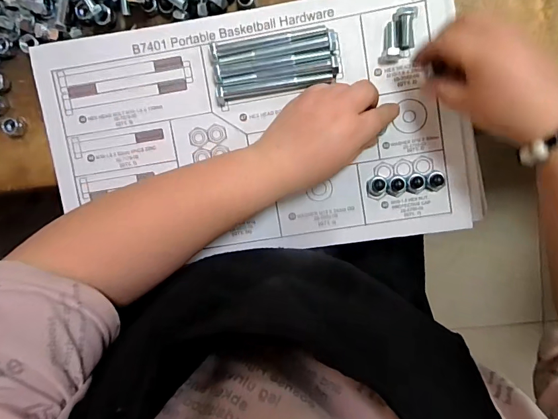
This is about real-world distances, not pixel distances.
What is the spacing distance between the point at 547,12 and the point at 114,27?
15.96 inches

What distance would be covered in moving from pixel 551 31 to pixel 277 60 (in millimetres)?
251

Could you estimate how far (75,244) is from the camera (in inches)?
10.26

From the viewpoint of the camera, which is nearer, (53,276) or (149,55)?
(53,276)

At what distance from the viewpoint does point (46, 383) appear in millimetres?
197

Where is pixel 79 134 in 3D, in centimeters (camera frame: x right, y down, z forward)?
(-19.0, -7.1, 37.0)

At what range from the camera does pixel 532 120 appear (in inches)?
9.90

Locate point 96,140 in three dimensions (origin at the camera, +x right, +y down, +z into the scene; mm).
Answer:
(-175, -65, 371)

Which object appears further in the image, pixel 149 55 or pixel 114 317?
pixel 149 55

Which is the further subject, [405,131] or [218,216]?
[405,131]

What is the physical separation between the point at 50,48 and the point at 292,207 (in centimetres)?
27.1

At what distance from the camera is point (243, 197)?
0.966ft

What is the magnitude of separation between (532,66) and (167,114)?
293mm

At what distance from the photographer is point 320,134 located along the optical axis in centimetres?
29.7

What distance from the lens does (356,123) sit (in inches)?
11.72

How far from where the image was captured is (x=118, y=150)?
0.370m

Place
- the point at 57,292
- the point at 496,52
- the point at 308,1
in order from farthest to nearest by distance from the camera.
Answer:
the point at 308,1, the point at 496,52, the point at 57,292

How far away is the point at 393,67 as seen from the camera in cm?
34.8

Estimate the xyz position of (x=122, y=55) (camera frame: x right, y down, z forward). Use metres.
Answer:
(-0.146, -0.143, 0.362)

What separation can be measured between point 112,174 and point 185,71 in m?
0.121

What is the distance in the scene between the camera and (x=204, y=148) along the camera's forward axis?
0.369m

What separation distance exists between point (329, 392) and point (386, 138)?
9.05 inches

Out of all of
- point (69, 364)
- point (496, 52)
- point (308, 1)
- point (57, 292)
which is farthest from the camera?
point (308, 1)
